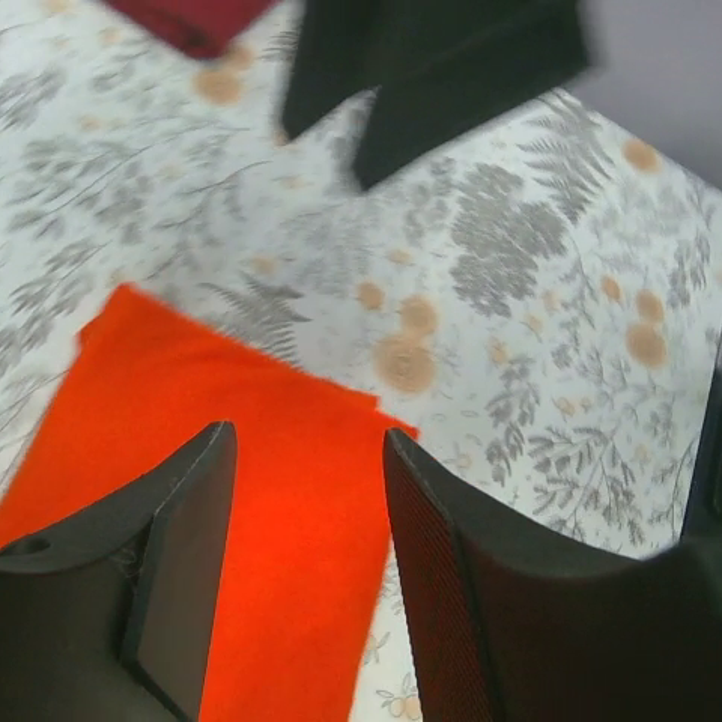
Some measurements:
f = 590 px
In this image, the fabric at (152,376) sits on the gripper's left.
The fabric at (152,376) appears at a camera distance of 0.338m.
